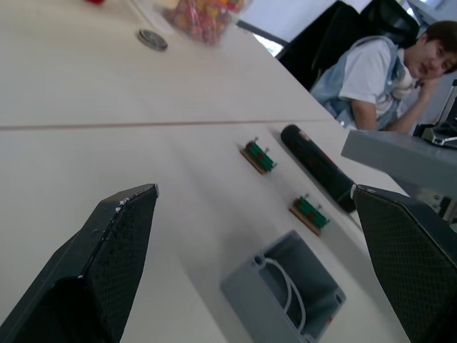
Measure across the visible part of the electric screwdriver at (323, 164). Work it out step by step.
Physical size: about 3.6 cm
Endpoints: (312, 176), (329, 159)
Apparent size = sqrt((329 - 312)^2 + (176 - 159)^2) = 24 px
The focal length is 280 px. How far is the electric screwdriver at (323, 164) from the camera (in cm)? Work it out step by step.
Depth = focal length * physical size / apparent size = 280 * 3.6 / 24 = 42.0 cm
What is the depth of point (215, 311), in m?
0.208
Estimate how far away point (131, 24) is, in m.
0.457
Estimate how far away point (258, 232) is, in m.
0.289
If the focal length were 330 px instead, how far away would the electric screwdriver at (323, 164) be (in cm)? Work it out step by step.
Depth = focal length * physical size / apparent size = 330 * 3.6 / 24 = 49.5 cm
